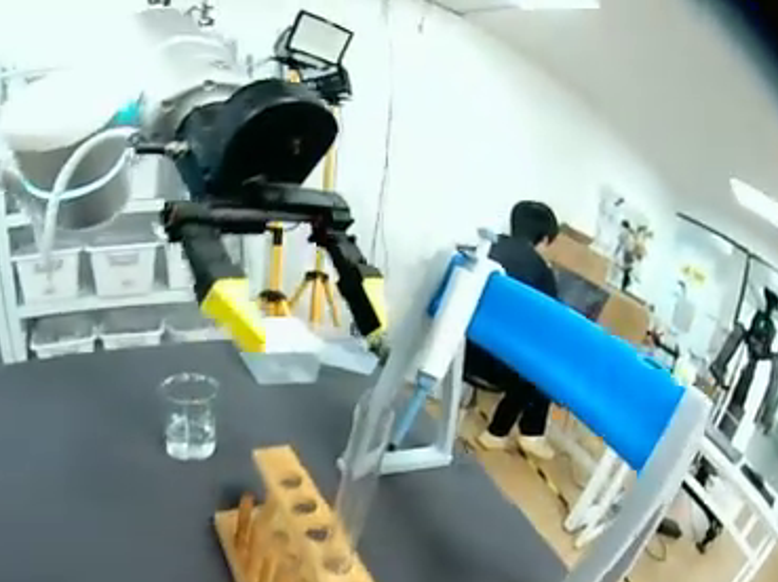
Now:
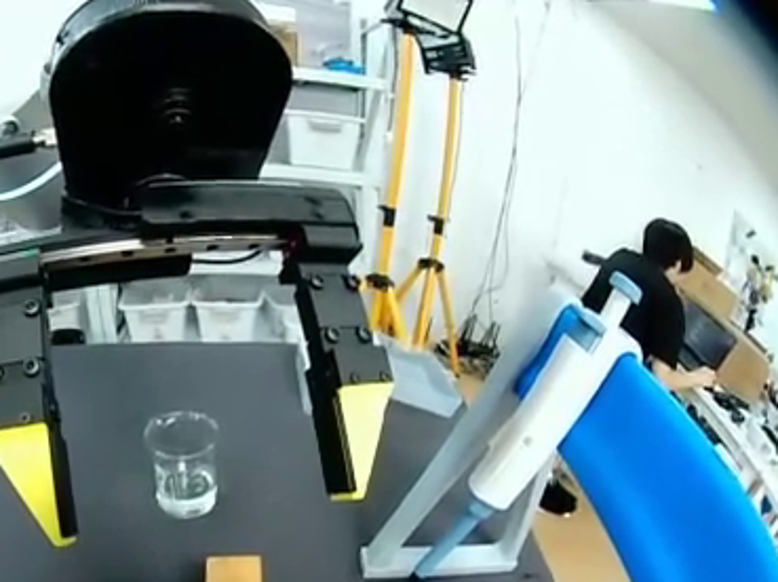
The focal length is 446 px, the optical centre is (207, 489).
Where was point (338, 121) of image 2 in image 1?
hidden
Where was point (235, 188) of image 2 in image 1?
[298, 188]
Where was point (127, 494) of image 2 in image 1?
[138, 453]
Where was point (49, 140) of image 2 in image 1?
[171, 150]
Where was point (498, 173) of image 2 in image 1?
[373, 185]
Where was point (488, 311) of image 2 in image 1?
hidden
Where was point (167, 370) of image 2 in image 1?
[132, 367]
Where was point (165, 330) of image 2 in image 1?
hidden
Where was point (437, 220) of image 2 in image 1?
hidden
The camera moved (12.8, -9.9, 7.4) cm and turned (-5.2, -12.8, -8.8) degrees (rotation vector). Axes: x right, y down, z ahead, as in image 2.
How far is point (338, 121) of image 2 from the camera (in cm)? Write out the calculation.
Match in image 1: hidden, so can't triangulate
Depth ≈ 113.3 cm
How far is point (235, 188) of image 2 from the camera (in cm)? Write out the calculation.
Match in image 1: (298, 188)
Lens distortion: too large to triangulate
Depth ≈ 12.4 cm
